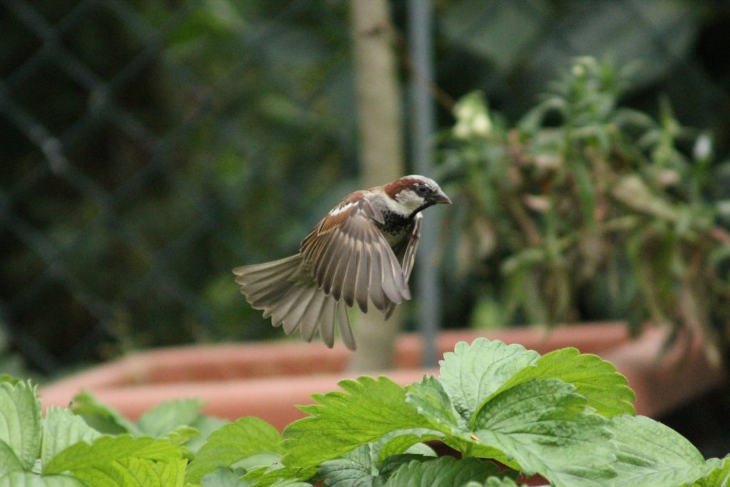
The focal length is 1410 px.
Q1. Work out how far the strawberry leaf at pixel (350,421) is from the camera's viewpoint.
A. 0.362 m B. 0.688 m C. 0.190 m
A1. B

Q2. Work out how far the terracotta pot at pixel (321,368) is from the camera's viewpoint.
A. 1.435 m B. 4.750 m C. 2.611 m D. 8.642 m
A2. A

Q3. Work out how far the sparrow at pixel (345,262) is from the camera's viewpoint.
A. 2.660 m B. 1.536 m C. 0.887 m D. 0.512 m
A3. C

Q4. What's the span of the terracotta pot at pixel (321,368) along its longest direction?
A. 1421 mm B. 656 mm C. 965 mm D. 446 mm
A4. B

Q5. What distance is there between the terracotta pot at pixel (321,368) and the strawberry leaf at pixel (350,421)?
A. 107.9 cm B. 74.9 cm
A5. B

